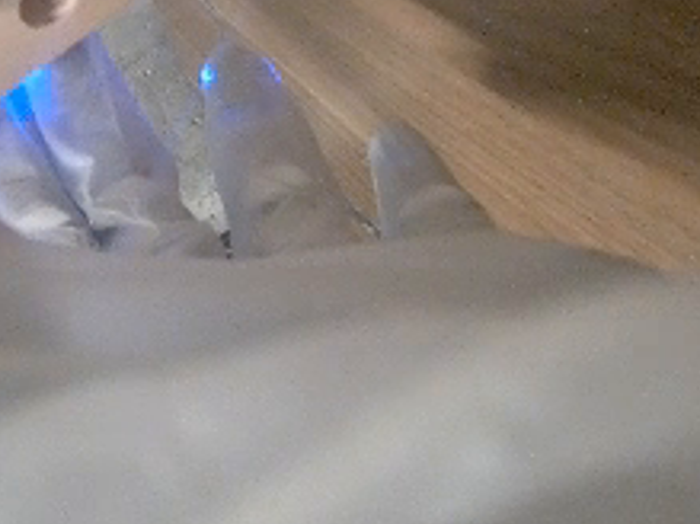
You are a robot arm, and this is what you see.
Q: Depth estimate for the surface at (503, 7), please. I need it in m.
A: 0.198 m or so.
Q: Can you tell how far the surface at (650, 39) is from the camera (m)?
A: About 0.163 m from the camera.
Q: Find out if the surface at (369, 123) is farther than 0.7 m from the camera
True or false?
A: false
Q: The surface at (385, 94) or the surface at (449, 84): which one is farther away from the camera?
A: I'd go with the surface at (385, 94).
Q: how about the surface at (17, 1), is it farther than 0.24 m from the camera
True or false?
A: false
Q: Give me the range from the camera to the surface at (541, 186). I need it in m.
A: Looks like 0.237 m.
